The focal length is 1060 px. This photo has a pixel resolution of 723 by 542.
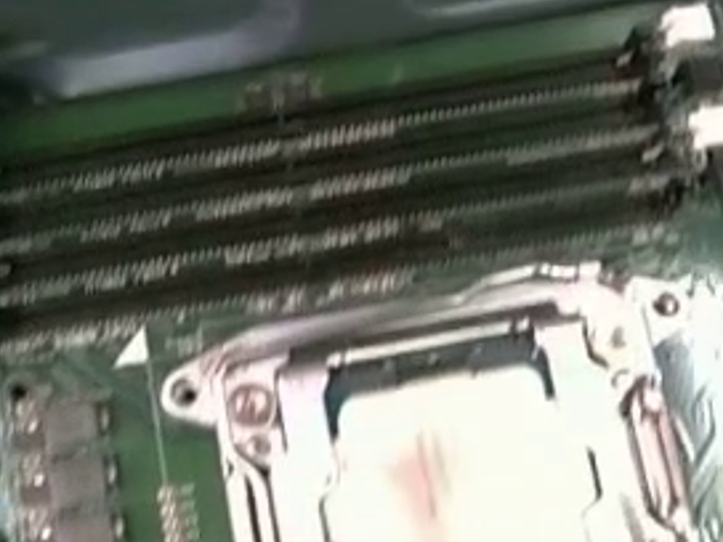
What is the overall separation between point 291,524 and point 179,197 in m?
0.067

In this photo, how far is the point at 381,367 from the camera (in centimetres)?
20.1

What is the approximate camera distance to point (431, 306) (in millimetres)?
206

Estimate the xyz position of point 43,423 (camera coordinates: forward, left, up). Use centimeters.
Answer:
(19.9, 6.0, -2.9)

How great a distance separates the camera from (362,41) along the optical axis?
0.217 metres

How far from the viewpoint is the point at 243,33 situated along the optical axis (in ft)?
0.682

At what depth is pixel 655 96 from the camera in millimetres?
210

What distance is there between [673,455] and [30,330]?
0.411ft

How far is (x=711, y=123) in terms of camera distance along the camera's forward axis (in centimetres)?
19.9

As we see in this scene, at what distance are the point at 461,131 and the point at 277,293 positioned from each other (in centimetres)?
4.9

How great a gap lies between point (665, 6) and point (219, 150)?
0.098m

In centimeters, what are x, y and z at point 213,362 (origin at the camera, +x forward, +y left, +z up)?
(20.4, 2.9, -1.8)

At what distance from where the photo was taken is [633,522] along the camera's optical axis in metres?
0.196

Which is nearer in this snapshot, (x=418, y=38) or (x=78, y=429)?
(x=78, y=429)

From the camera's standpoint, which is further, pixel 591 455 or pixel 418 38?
pixel 418 38

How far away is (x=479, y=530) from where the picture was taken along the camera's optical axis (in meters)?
0.194

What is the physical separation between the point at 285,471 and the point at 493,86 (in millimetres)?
87

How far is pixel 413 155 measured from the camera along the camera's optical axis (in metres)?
0.213

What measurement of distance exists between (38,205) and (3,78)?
26 millimetres

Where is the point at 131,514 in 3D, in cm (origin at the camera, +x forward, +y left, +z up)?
(20.0, 4.4, -4.6)
